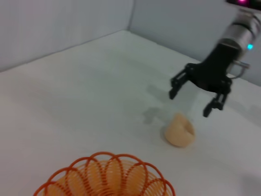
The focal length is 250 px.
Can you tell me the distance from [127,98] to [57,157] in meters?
0.22

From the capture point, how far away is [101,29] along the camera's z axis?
2.452 ft

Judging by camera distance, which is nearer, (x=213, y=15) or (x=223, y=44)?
(x=223, y=44)

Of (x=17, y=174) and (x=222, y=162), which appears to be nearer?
(x=17, y=174)

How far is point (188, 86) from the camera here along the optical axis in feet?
2.17

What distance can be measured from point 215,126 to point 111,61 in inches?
11.91

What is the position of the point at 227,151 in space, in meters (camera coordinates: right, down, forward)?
(0.186, 0.098, 0.467)

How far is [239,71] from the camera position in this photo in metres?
0.84

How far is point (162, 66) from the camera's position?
72.7cm

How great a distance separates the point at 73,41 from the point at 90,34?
0.240 feet

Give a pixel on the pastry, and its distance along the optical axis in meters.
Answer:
(179,131), 0.419 meters

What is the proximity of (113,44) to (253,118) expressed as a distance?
43.9 centimetres

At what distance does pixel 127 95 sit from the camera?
1.741ft

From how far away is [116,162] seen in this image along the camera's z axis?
0.33m

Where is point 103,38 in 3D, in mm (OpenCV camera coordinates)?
(-74, -188, 779)

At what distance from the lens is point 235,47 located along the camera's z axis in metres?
0.42

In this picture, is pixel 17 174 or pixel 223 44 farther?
pixel 223 44

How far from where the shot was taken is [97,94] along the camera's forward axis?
0.50 metres
